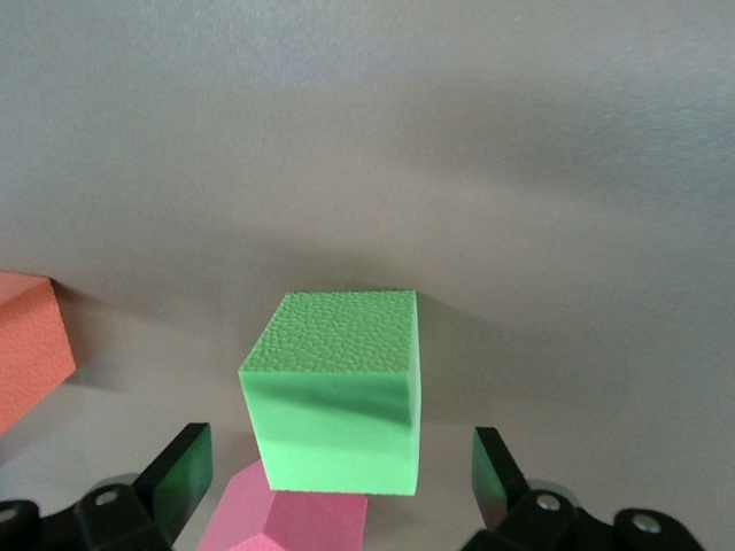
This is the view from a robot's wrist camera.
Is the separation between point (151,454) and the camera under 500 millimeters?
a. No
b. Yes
b
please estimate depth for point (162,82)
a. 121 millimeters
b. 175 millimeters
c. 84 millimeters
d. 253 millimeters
b
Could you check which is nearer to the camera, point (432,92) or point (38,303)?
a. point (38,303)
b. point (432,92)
b
